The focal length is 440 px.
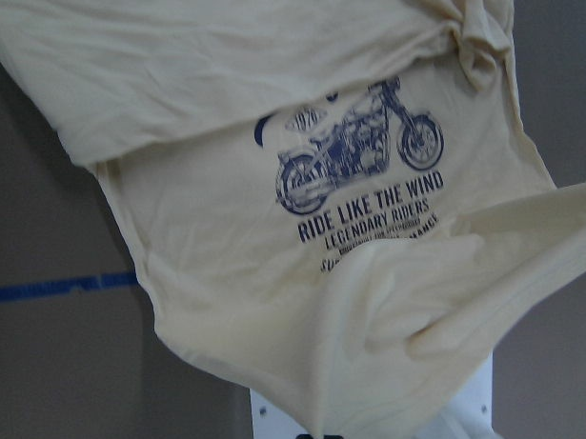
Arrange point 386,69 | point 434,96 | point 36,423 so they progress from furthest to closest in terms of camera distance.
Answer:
1. point 434,96
2. point 386,69
3. point 36,423

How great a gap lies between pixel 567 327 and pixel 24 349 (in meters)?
0.514

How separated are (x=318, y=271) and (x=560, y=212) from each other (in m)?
0.177

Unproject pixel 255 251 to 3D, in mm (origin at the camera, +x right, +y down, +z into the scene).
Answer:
(-29, 25, 341)

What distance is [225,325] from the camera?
0.990ft

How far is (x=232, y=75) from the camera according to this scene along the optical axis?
1.058 ft

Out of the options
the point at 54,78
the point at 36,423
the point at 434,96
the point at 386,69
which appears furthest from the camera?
the point at 434,96

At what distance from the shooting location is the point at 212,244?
0.328 metres

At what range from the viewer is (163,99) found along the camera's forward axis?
0.302 meters

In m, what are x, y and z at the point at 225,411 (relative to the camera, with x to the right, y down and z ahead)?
(-0.054, 0.153, 0.350)

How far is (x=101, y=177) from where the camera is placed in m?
0.299

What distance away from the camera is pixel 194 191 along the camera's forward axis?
1.047ft

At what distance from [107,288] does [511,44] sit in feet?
1.354

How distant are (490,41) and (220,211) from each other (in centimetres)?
28.8

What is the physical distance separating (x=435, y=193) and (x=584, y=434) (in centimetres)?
35.0

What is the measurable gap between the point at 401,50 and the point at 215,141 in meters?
0.177

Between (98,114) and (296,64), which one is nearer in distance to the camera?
(98,114)

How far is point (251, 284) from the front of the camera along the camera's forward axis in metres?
0.338

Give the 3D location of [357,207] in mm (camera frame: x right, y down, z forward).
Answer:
(54, -10, 372)

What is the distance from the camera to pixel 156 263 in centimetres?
31.4

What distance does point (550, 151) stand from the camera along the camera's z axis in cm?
46.0
